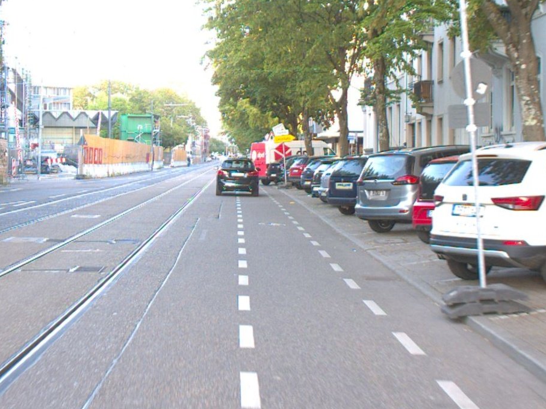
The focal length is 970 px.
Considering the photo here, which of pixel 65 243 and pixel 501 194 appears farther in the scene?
pixel 65 243

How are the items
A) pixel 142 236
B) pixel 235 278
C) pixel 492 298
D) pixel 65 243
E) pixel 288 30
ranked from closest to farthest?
pixel 492 298, pixel 235 278, pixel 65 243, pixel 142 236, pixel 288 30

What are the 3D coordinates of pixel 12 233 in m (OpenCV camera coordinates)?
(-4.77, 0.52, 17.55)

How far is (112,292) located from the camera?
34.1 ft

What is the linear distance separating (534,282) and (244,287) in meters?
3.35

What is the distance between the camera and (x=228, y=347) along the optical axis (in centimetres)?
771

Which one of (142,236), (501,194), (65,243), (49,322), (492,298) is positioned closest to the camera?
(49,322)

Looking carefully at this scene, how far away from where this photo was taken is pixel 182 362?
7120mm

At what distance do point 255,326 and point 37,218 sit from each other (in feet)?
47.2

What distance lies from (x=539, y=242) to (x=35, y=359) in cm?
615

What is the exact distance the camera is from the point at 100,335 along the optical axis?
26.0ft

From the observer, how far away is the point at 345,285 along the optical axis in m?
11.8

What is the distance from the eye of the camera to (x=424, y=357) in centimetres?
760

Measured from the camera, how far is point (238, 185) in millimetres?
39958

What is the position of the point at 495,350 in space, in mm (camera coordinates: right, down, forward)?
(1811, 1130, 8160)

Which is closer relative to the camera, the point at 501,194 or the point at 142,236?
the point at 501,194

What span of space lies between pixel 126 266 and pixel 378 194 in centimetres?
764

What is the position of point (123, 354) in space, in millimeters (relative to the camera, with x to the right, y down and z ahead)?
(-1126, 1073, 7279)

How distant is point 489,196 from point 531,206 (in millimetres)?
495

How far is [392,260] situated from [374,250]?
1.92 meters

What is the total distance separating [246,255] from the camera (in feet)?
49.0

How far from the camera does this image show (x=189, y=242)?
16.7 meters

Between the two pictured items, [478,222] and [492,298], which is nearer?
[492,298]
